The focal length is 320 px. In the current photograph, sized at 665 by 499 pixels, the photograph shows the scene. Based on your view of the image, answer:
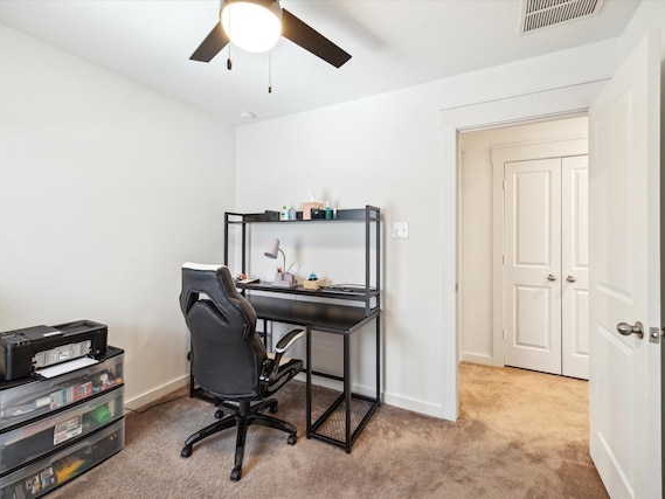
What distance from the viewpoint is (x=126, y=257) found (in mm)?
2286

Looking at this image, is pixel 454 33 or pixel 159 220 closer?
pixel 454 33

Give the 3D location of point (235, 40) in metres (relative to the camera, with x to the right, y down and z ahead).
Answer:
(-0.37, -0.80, 1.22)

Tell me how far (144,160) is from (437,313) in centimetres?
243

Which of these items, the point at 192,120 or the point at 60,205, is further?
the point at 192,120

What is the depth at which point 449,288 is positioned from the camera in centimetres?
220

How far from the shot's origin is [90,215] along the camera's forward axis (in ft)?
6.83

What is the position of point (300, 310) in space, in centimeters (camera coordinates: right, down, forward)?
(-24, 46, 243)

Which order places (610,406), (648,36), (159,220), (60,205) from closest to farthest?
(648,36) < (610,406) < (60,205) < (159,220)

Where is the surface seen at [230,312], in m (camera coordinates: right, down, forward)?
(-0.53, 0.33, 1.65)

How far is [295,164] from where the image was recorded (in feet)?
9.38

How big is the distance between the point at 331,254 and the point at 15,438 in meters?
2.07

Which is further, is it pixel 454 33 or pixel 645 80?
pixel 454 33

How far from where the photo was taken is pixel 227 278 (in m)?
1.66

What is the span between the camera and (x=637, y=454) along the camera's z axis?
1235 mm

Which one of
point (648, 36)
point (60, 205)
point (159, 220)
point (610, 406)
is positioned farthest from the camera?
point (159, 220)

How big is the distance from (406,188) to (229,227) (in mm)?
1741

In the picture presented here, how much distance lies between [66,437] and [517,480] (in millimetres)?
2342

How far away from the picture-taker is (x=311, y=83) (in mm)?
2291

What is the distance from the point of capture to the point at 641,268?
118 centimetres

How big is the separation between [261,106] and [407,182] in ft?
4.60

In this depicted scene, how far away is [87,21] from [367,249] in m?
2.02

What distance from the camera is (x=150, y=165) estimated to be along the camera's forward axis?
95.3 inches
